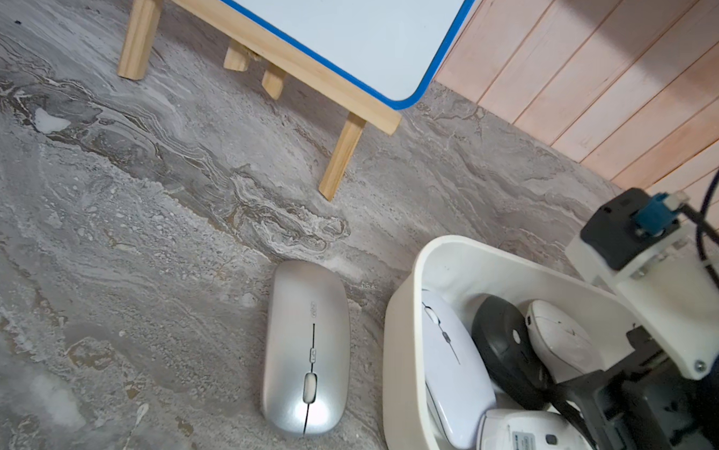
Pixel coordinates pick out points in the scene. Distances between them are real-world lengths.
[INFO] distance pixel (220,382) to pixel (287,436): 5.1 centimeters
[INFO] range to pixel (80,259): 20.7 centimeters
[INFO] pixel (220,382) depth from viewpoint: 20.4 centimeters
